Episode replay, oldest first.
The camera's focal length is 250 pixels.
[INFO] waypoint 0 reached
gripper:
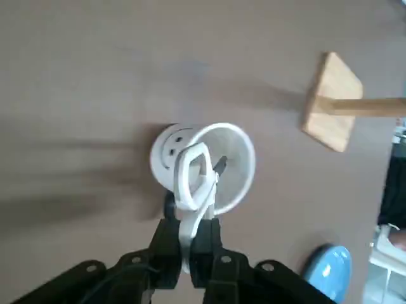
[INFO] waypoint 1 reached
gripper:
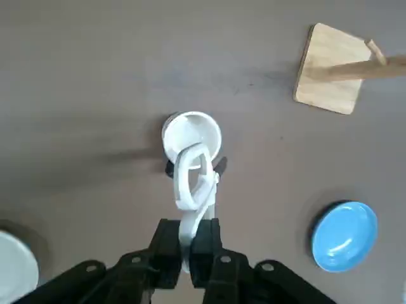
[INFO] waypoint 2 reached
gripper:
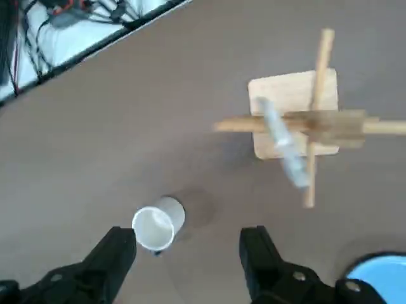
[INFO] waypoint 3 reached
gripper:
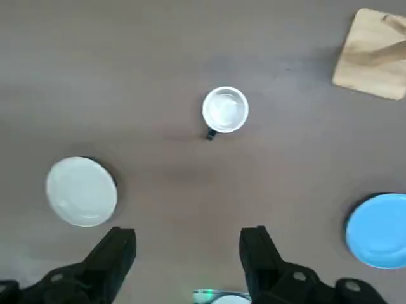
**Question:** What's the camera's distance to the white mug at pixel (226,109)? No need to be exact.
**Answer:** 57 centimetres

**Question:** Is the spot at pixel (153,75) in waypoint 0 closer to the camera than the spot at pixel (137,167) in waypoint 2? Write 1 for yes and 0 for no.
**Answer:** 1

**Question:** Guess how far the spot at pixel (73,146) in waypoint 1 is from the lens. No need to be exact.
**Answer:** 43 centimetres

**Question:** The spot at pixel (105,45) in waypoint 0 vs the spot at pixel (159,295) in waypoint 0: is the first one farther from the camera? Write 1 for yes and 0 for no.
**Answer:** 0

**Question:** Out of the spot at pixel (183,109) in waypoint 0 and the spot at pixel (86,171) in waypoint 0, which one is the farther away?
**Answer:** The spot at pixel (183,109) in waypoint 0

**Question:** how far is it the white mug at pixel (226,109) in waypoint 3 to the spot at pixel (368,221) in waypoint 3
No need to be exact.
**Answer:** 45 centimetres

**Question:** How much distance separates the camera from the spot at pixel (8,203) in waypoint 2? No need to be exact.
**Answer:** 71 centimetres

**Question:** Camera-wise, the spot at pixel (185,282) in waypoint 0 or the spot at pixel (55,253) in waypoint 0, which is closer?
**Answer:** The spot at pixel (55,253) in waypoint 0

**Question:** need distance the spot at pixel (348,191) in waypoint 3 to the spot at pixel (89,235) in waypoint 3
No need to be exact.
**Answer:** 71 centimetres

